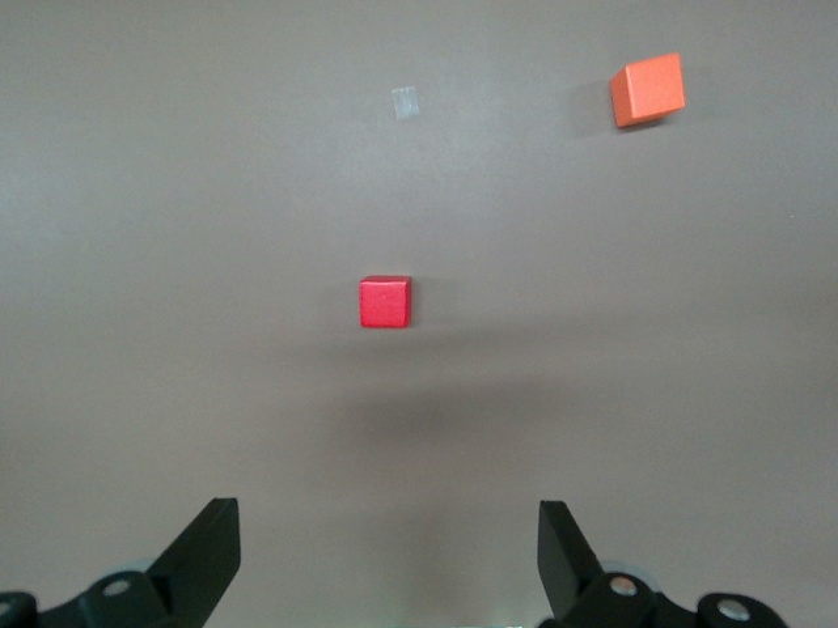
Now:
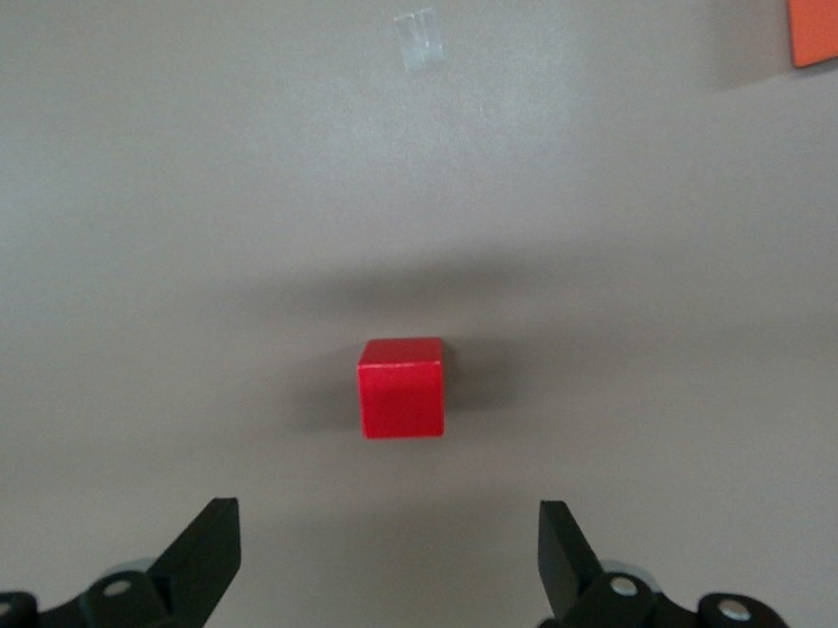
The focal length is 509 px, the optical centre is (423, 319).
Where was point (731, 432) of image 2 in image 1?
[590, 346]
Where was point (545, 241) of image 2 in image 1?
[474, 220]
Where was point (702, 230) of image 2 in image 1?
[568, 218]
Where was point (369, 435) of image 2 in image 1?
[364, 324]
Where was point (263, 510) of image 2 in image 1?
[296, 383]
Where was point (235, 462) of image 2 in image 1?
[281, 350]
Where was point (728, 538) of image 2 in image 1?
[591, 419]
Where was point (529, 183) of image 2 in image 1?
[466, 186]
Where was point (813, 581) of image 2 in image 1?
[646, 452]
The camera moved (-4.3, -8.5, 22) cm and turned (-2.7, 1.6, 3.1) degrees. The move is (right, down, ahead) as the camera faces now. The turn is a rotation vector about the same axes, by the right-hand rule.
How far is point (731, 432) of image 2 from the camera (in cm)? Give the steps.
Match in image 1: (590, 346)
Lens distortion: small
With the camera's turn undone = (590, 346) rotated by (2.7, -1.6, -3.1) degrees = (575, 313)
Shift in x = 575 - 731 = -156 px
Pixels from centre = 575 - 423 = 152 px
Depth = (focal length * move right - pixels from centre * move ahead) / shift = (509 * (-4.3) - 152 * 22) / (-156) = (-2188.7 - 3344) / (-156) = -5532.7 / (-156) = 35.5 cm
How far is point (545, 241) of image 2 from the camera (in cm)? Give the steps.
Match in image 1: (474, 220)
Lens distortion: small
With the camera's turn undone = (474, 220) rotated by (2.7, -1.6, -3.1) degrees = (454, 193)
Shift in x = 454 - 545 = -91 px
Pixels from centre = 454 - 423 = 31 px
Depth = (focal length * move right - pixels from centre * move ahead) / shift = (509 * (-4.3) - 31 * 22) / (-91) = (-2188.7 - 682) / (-91) = -2870.7 / (-91) = 31.5 cm
